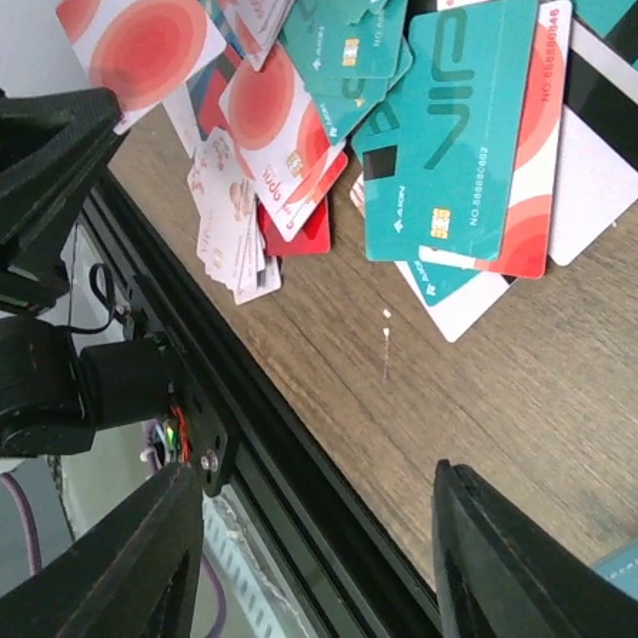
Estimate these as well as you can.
A point one quarter of the way from the white-and-red card at (x=142, y=34) toward the sleeved teal card at (x=436, y=144) lies on which side of the white-and-red card at (x=142, y=34), right or left? Answer in JSON.
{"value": "right"}

If the picture were rotated 90 degrees clockwise, would the white-and-red card at (x=142, y=34) appear below or above the sleeved teal card at (x=436, y=144)? Answer in JSON.
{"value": "above"}

If you slide a sheet of paper down over the printed photo from its top edge, which of the white-and-red card at (x=142, y=34) or the sleeved teal card at (x=436, y=144) gets hidden first? Answer in JSON.
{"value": "the white-and-red card"}

Discarding the one that sits lower in the picture, which of the sleeved teal card at (x=436, y=144) or the white-and-red card at (x=142, y=34) is kept? Answer in JSON.
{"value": "the white-and-red card"}

